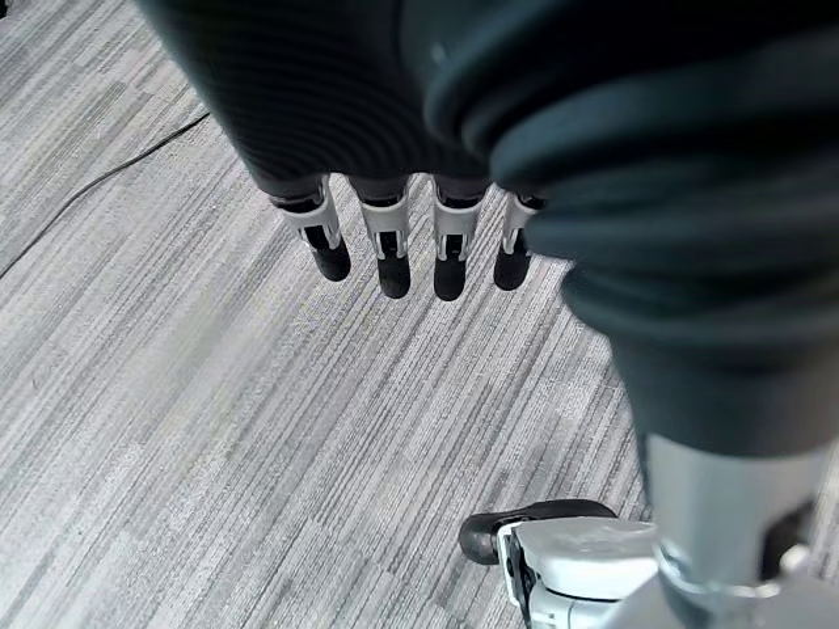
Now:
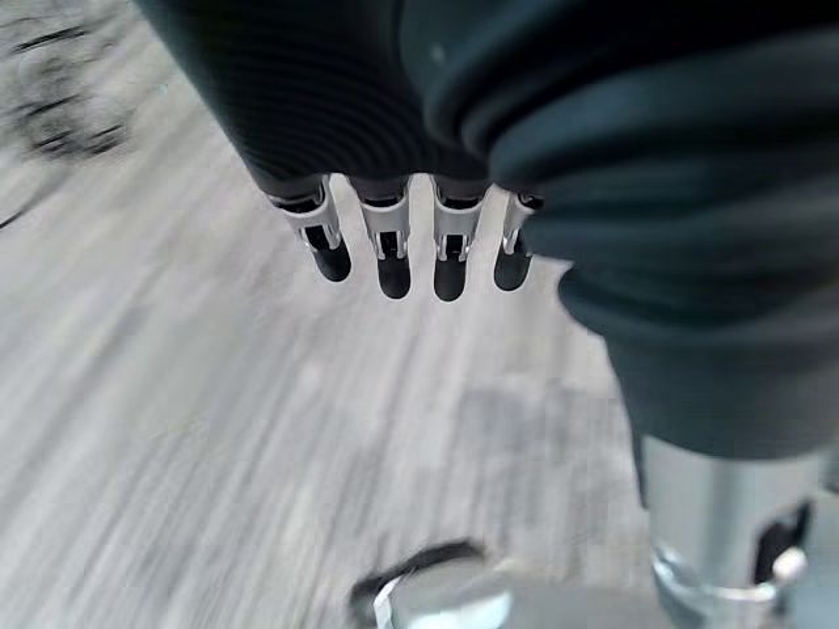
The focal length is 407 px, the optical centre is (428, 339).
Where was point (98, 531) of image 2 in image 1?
[229, 407]
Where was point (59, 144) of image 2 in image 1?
hidden
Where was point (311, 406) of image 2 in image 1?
[425, 334]
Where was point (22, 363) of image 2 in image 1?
[184, 248]
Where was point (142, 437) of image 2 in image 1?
[272, 332]
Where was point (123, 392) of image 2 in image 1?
[262, 288]
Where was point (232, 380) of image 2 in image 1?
[355, 294]
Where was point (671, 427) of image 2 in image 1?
on the gripper
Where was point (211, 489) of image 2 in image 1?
[325, 392]
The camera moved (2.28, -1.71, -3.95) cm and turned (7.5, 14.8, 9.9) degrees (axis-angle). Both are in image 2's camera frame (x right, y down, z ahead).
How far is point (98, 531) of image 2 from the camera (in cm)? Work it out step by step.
In image 1: (229, 407)
Lens distortion: small
Corrected for the turn = (229, 407) rotated by (-7.5, -14.8, -9.9) degrees = (89, 534)
Disparity in x = 89 - 98 = -9 px, too small to triangulate
Depth by eye: about 46.7 cm
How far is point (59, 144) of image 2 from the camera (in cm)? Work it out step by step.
In image 1: hidden, so can't triangulate
Depth by eye: about 65.3 cm
